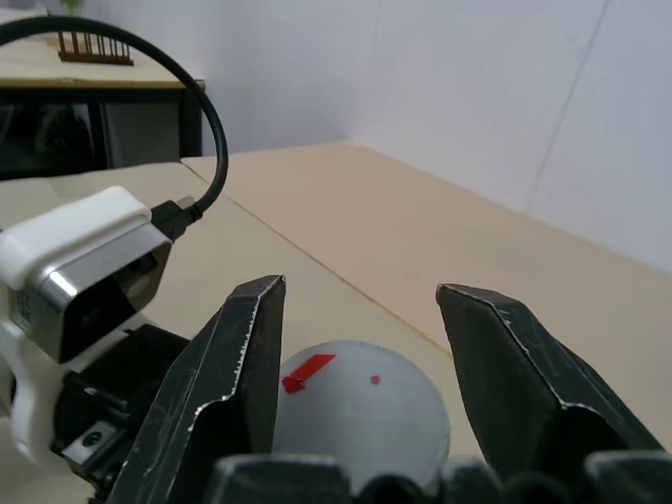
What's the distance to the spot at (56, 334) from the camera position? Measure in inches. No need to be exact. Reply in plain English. In camera coordinates, the spot at (56, 334) has a depth of 5 in.
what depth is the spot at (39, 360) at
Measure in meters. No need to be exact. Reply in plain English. The camera is separated from the spot at (39, 360) by 0.14 m.
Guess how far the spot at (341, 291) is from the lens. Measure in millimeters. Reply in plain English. In this image, the depth of the spot at (341, 291) is roughly 410 mm.
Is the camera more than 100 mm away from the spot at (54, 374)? Yep
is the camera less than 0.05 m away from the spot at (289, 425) Nope
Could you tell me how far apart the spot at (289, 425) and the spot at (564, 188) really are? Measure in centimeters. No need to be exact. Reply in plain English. A straight line from the spot at (289, 425) to the spot at (564, 188) would be 65 cm long.
